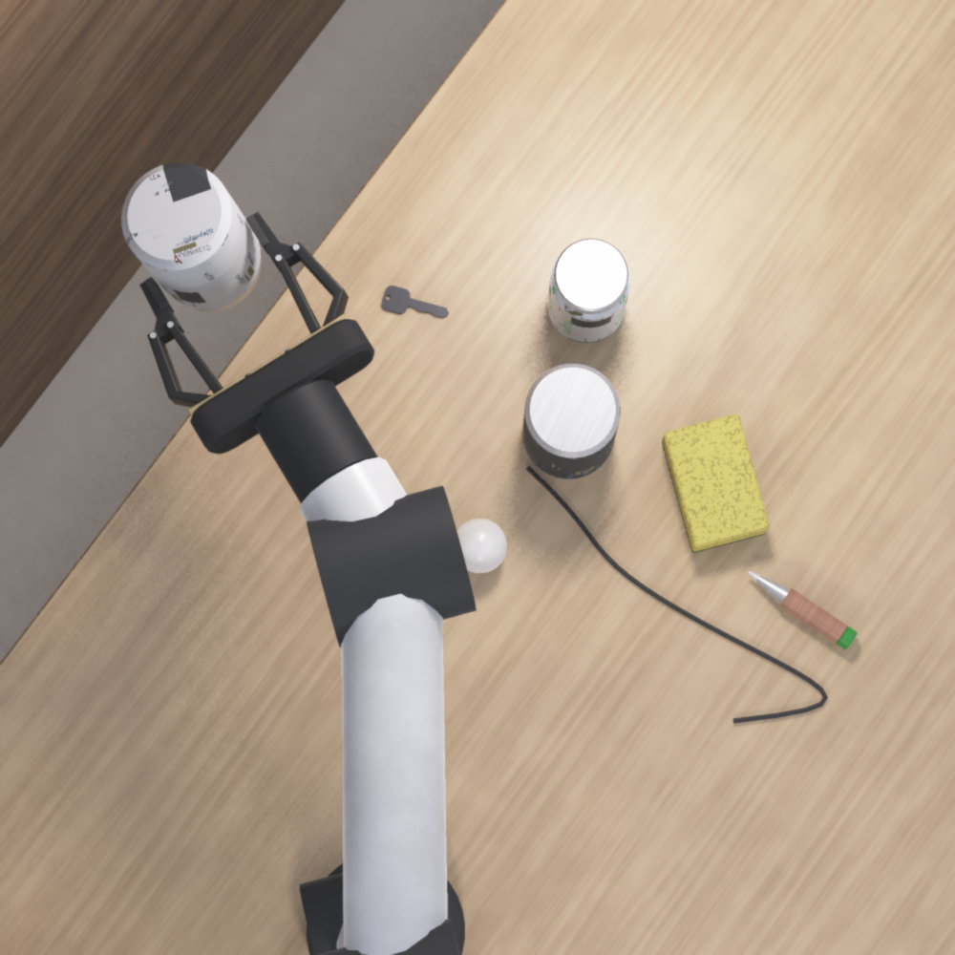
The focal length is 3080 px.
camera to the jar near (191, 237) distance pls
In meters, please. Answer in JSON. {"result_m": 2.2}
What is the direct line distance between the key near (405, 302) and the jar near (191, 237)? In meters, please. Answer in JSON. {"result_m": 0.3}
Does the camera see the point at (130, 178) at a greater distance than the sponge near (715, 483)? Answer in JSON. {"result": true}
